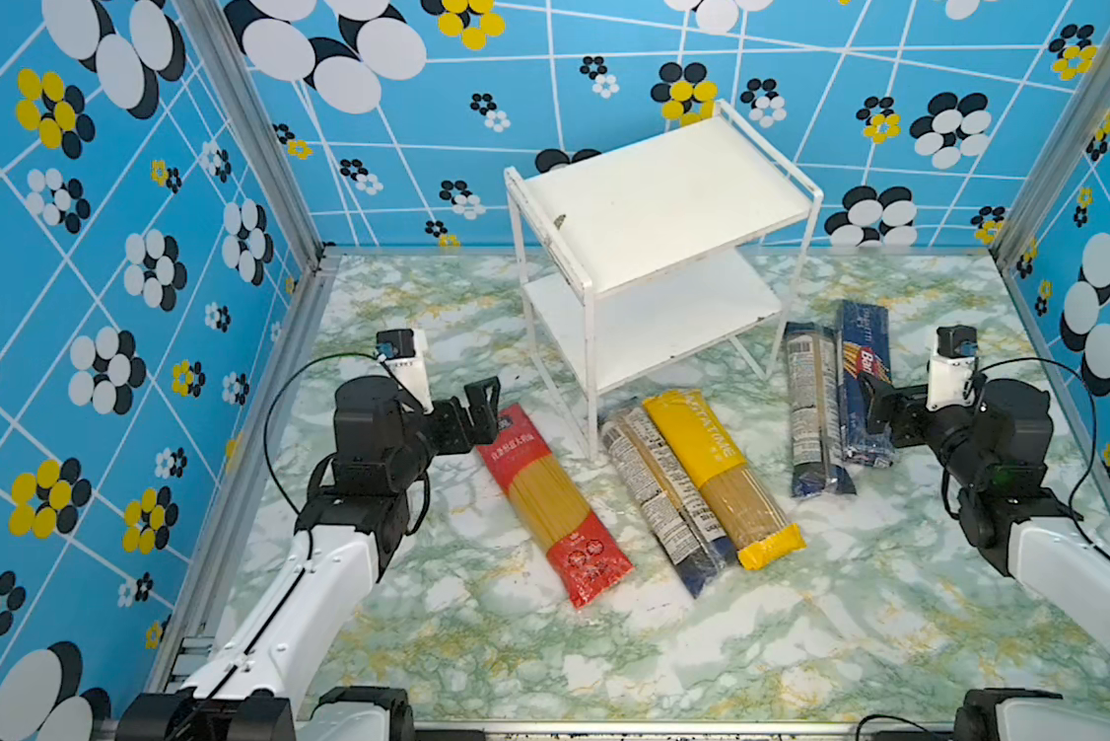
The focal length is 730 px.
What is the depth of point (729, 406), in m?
1.041
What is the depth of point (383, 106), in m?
1.060
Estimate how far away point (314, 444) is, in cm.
99.3
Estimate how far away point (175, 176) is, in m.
0.905
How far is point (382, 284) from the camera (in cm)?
119.0
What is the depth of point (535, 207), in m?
0.773
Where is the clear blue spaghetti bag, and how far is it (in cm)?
(643, 461), 94.2 cm
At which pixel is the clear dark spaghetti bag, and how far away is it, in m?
(814, 464), 0.938 m
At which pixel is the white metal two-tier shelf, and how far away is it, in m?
(641, 254), 0.766 m
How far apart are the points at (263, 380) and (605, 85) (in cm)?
69.0
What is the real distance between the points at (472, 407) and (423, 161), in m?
0.519
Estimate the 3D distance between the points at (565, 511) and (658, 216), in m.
0.387
